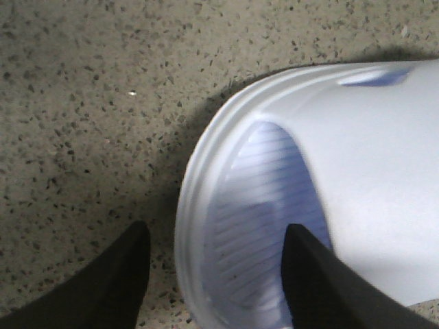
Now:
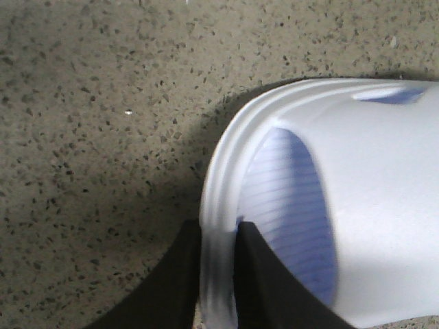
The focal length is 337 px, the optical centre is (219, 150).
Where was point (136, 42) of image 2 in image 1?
[141, 21]
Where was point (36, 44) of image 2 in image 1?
[40, 19]
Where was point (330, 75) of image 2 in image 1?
[338, 62]
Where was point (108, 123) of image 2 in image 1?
[111, 103]
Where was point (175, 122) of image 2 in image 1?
[179, 105]
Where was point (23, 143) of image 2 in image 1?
[24, 120]
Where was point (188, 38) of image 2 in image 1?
[195, 19]
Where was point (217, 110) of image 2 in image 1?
[222, 94]
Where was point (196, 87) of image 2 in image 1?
[202, 70]
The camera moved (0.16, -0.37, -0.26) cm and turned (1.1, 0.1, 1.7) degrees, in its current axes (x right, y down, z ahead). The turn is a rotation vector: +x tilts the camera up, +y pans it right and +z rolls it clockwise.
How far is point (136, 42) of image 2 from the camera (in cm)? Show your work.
Same point in image 1: (141, 21)
Lens distortion: small
With the camera's turn undone = (141, 21) rotated by (-1.1, -0.1, -1.7) degrees = (137, 31)
Disparity in y = 31 − 42 = -11 px
Pixels from centre = 31 − 150 = -119 px
Depth = (focal length × move down − pixels from centre × move ahead) / disparity = (337 × (-0.37) − (-119) × (-0.26)) / (-11) = (-124.69 − 30.94) / (-11) = -155.63 / (-11) = 14.1 cm
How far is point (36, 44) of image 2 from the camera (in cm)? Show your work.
Same point in image 1: (40, 19)
Lens distortion: small
With the camera's turn undone = (40, 19) rotated by (-1.1, -0.1, -1.7) degrees = (37, 32)
Disparity in y = 32 − 44 = -12 px
Pixels from centre = 32 − 150 = -118 px
Depth = (focal length × move down − pixels from centre × move ahead) / disparity = (337 × (-0.37) − (-118) × (-0.26)) / (-12) = (-124.69 − 30.68) / (-12) = -155.37 / (-12) = 12.9 cm
